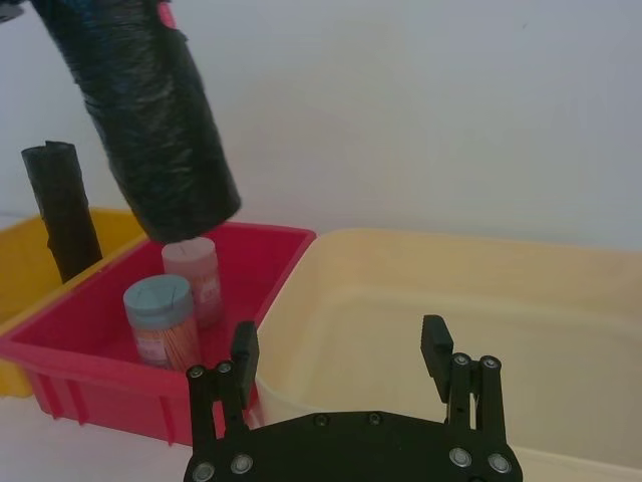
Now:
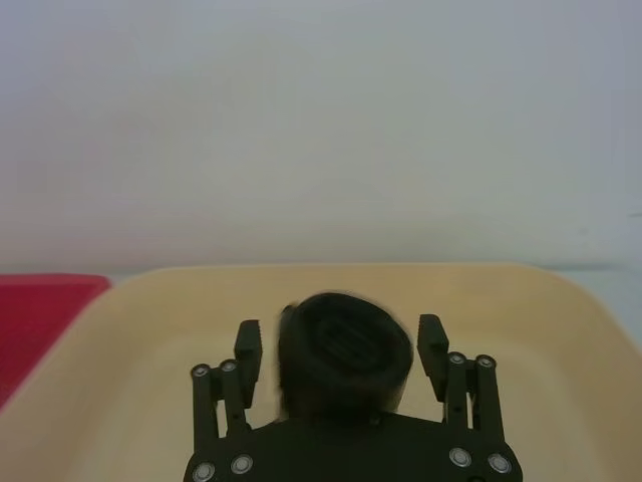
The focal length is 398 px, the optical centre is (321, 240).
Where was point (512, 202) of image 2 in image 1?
[628, 220]
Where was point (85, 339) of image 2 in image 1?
[311, 263]
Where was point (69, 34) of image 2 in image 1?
[311, 66]
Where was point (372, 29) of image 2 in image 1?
[530, 75]
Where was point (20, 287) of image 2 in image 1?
[250, 231]
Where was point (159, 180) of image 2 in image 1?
[342, 174]
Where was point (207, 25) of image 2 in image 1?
[408, 65]
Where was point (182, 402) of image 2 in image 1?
[363, 326]
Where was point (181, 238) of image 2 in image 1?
[344, 223]
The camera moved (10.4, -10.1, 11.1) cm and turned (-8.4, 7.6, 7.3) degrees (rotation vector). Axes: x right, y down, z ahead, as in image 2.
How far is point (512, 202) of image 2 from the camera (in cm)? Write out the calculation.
Match in image 1: (628, 220)
Lens distortion: small
With the camera's turn undone = (628, 220) rotated by (8.4, -7.6, -7.3) degrees = (549, 131)
Disparity in y = 131 - 202 = -71 px
Pixels from centre = 131 - 240 = -109 px
Depth = (focal length * move down - pixels from centre * move ahead) / disparity = (398 * (-10.1) - (-109) * 11.1) / (-71) = (-4019.8 - (-1209.9)) / (-71) = -2809.9 / (-71) = 39.6 cm
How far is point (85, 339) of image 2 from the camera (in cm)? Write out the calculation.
Match in image 1: (311, 263)
Lens distortion: small
With the camera's turn undone = (311, 263) rotated by (8.4, -7.6, -7.3) degrees = (257, 209)
Disparity in x = 257 - 85 = 172 px
Pixels from centre = 257 - 321 = -64 px
Depth = (focal length * move right - pixels from centre * move ahead) / disparity = (398 * 10.4 - (-64) * 11.1) / 172 = (4139.2 - (-710.4)) / 172 = 4849.6 / 172 = 28.2 cm
